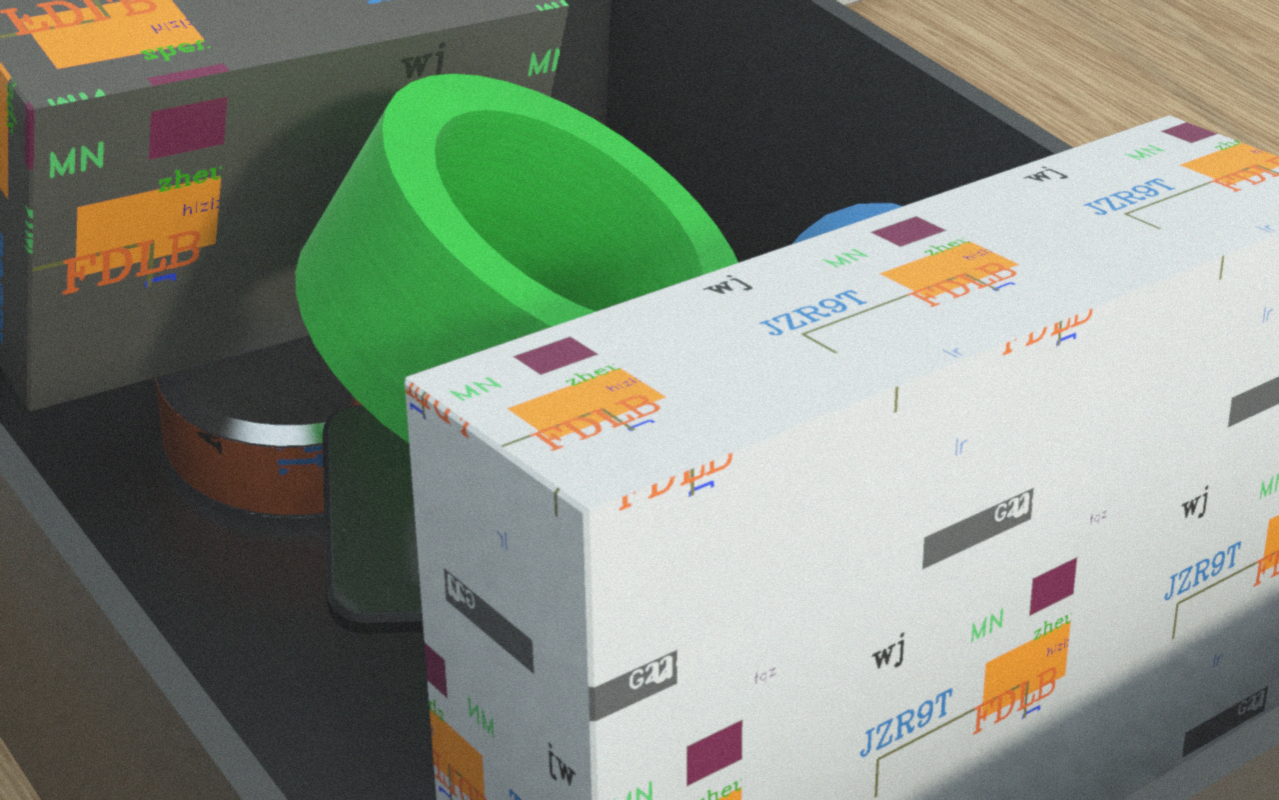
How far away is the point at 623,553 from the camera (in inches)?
14.48

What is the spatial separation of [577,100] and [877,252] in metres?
0.34

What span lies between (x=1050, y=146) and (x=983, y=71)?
28.9 cm

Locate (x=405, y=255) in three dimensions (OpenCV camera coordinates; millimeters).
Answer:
(-54, -33, 490)

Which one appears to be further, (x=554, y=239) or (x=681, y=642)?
(x=554, y=239)

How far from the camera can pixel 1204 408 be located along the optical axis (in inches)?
18.10

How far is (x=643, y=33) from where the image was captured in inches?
29.04

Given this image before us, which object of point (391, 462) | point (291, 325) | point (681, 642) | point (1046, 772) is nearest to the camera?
point (681, 642)

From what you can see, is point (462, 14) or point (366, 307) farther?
point (462, 14)

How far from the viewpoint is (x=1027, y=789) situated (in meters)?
0.48

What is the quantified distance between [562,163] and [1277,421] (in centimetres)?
19.4

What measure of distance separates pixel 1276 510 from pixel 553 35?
23.4cm

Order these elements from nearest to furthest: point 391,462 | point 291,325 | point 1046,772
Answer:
point 1046,772 → point 391,462 → point 291,325

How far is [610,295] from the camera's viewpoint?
1.870ft

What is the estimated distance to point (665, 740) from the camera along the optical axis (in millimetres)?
394

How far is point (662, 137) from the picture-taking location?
0.75 meters

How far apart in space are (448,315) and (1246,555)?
0.19 meters

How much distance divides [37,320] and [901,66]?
0.26 meters

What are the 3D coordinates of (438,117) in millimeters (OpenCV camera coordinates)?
(-49, -69, 524)

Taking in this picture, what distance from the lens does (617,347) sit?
41.0 centimetres

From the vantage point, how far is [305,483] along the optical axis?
0.62m

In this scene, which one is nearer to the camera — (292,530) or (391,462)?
(391,462)

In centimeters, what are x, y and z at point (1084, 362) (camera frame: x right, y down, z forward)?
(8.9, -0.7, 42.7)
